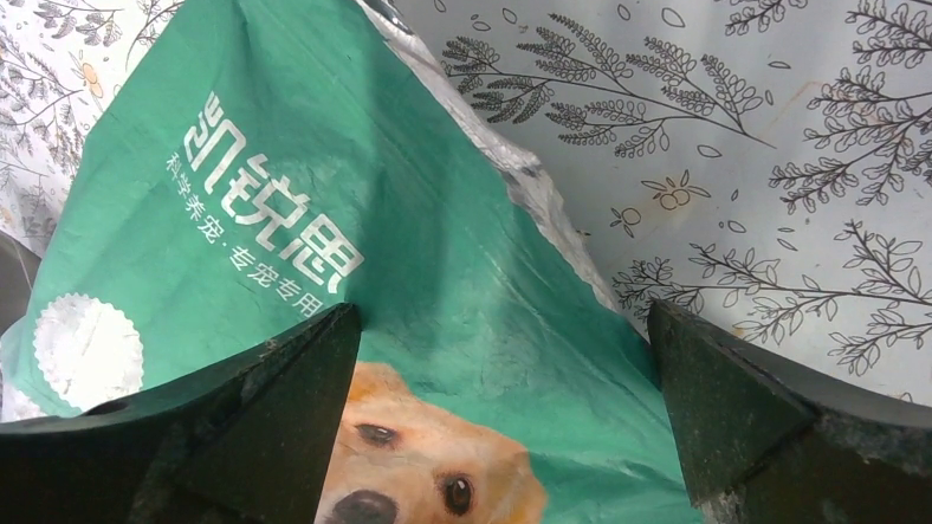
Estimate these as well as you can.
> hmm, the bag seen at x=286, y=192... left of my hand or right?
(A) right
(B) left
B
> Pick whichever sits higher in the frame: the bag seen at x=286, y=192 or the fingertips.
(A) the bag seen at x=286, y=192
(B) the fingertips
A
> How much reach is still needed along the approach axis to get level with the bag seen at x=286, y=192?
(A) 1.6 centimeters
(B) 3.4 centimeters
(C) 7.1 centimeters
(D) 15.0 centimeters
A
